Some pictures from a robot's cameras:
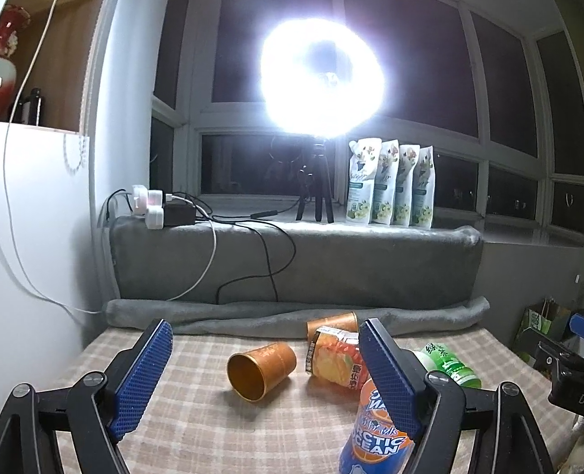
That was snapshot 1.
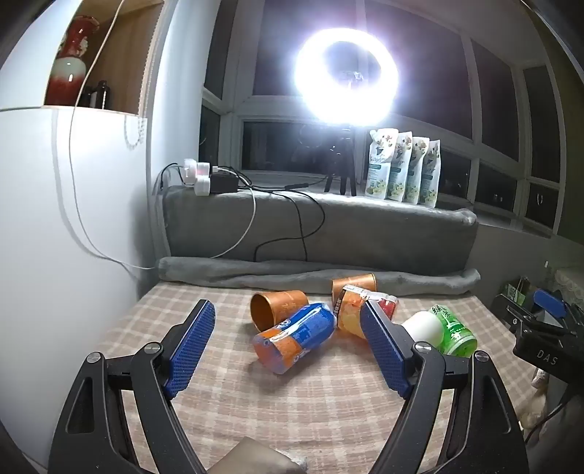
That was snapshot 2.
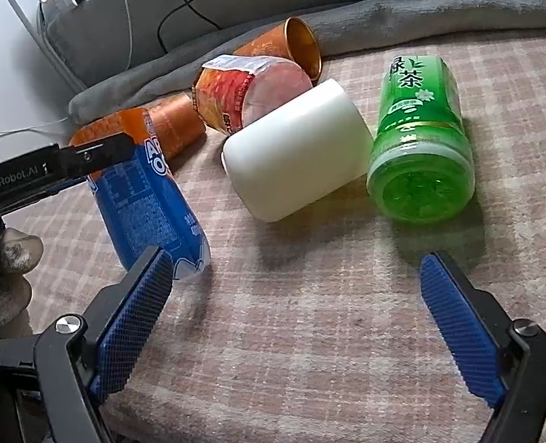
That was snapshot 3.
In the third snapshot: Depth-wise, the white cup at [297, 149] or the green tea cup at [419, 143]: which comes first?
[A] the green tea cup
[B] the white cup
A
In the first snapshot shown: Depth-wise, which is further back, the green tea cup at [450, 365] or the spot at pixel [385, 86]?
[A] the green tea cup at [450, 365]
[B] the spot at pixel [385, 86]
B
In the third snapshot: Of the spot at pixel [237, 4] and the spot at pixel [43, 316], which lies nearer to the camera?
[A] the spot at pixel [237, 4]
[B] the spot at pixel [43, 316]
B
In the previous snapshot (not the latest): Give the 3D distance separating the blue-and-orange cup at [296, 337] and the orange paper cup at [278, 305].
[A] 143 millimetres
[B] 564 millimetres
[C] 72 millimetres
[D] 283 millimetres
C
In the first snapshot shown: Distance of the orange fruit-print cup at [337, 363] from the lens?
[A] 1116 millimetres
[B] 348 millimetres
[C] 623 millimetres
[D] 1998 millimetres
B
